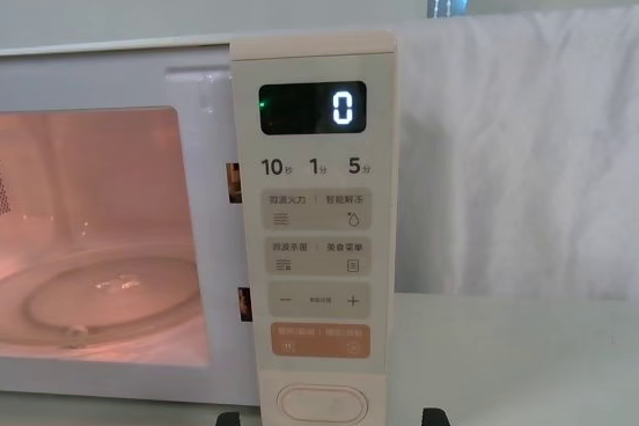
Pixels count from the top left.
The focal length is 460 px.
Length of the orange key? Roughly is fine. I'd put the orange key at 6 centimetres.
From this vantage point, how far off is the orange key? Roughly is fine. Roughly 27 centimetres.
